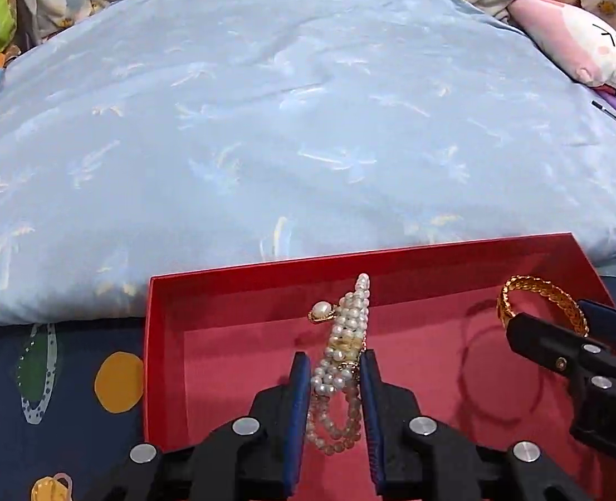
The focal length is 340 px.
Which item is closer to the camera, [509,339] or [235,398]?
[509,339]

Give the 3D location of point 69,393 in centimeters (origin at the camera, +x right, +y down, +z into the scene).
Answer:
(-13.8, 7.7, 14.8)

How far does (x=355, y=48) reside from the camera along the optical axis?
1.210ft

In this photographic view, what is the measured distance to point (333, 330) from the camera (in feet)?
0.414

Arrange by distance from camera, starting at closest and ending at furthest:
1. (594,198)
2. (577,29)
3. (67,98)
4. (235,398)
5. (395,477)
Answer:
(395,477), (235,398), (594,198), (67,98), (577,29)

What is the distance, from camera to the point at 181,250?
0.166 meters

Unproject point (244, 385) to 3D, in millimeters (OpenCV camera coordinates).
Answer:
(-32, 65, 157)

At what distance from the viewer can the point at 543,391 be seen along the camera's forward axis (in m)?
0.154

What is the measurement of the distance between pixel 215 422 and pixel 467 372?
5.24 inches

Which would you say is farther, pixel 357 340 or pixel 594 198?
pixel 594 198

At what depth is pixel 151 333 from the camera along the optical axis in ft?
0.414

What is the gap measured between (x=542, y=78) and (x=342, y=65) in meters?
0.421

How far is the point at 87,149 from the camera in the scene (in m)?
0.216

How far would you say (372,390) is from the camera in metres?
0.088

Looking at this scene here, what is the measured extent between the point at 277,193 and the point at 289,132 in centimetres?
6.4

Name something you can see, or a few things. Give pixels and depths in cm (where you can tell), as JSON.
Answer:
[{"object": "shallow red rectangular cardboard box", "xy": [165, 355], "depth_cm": 14.1}, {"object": "multi-strand white pearl bracelet", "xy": [342, 349]}, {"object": "gold-set pearl charm", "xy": [321, 311], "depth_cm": 14.8}]

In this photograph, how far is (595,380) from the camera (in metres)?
0.066

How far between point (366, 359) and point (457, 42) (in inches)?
23.76
